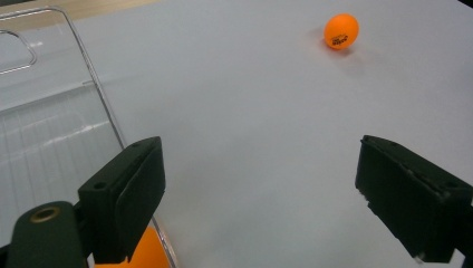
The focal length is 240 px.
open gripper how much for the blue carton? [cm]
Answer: I don't see a blue carton.
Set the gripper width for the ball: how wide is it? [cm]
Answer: I'd put it at 3.9 cm.
